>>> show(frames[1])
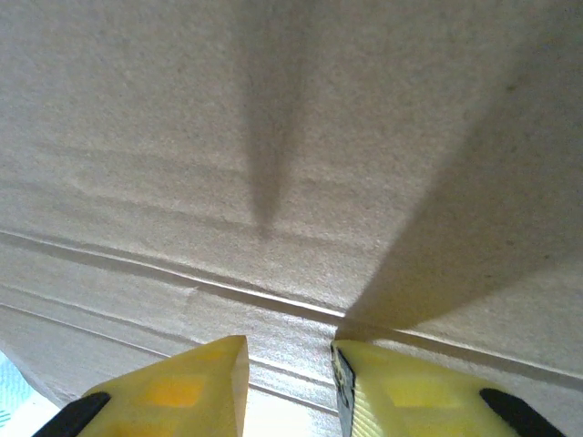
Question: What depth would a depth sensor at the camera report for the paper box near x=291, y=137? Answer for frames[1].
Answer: around 0.056 m

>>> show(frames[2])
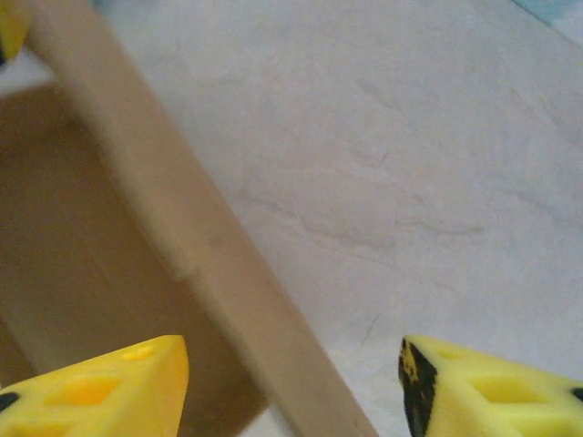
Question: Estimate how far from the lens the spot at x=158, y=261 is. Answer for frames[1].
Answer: around 0.095 m

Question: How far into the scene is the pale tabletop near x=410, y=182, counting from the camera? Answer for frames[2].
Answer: around 0.354 m

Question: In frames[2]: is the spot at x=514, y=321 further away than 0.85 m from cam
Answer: no

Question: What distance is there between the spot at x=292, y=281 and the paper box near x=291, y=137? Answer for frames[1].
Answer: around 0.037 m

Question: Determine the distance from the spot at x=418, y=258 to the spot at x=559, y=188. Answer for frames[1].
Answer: around 0.024 m

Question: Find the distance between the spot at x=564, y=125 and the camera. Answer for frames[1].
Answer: around 0.045 m

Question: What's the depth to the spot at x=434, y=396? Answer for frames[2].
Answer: around 0.073 m

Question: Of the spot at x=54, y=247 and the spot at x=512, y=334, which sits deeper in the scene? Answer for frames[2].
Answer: the spot at x=512, y=334

